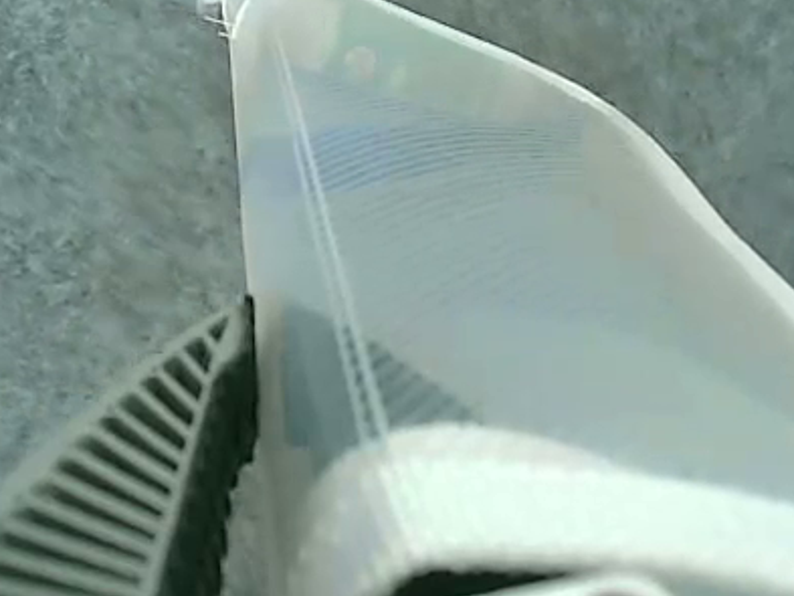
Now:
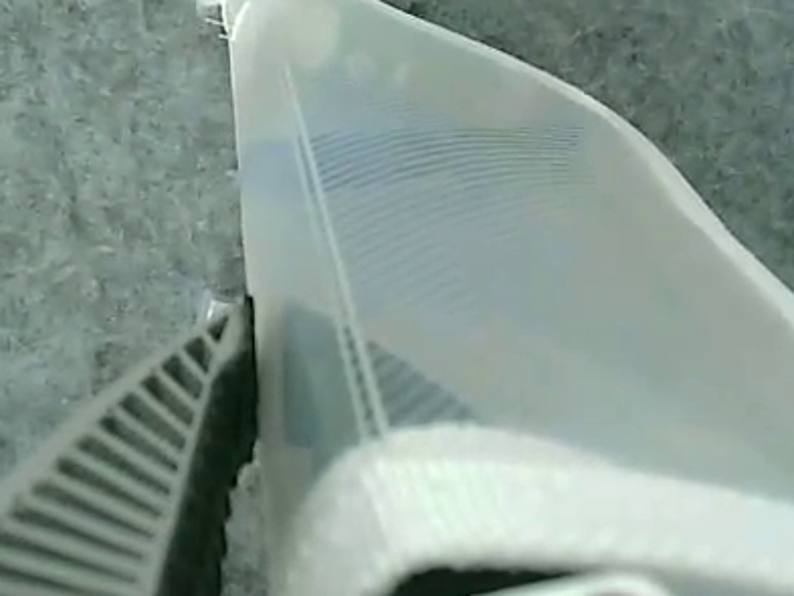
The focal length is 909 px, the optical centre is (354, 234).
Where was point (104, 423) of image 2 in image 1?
on the gripper
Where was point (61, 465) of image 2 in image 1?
on the gripper
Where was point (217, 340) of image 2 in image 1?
on the gripper
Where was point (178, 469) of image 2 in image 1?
on the gripper
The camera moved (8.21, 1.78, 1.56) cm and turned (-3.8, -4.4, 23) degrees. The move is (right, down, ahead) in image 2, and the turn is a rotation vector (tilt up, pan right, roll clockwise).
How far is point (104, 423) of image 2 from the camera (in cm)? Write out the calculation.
Match in image 1: it moves with the camera, so can't triangulate
Depth by eye ≈ 10.4 cm
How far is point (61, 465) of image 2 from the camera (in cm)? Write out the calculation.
Match in image 1: it moves with the camera, so can't triangulate
Depth by eye ≈ 9.6 cm
